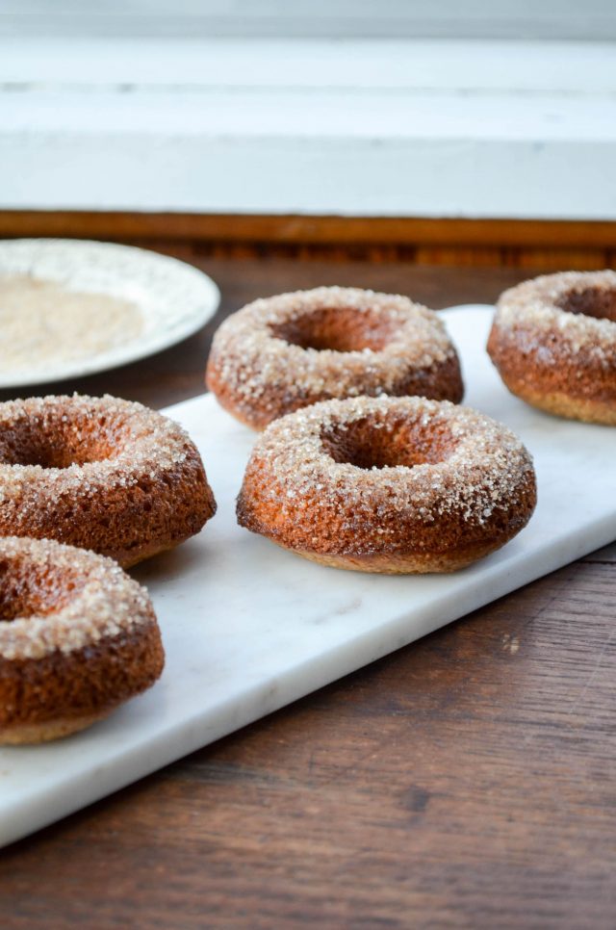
the surface at (64, 448) camera depth (centimetres): 51.1
est. distance the doughnut located at (387, 486) to the surface at (64, 448) (centimetres): 9.6
the surface at (449, 436) camera depth (centimetres): 51.5
distance camera to the doughnut located at (387, 486) (centimetres): 48.0
camera range to the surface at (320, 589) (centimetres): 47.9
distance between the surface at (320, 589) and the surface at (454, 478) (centimetres): 4.7
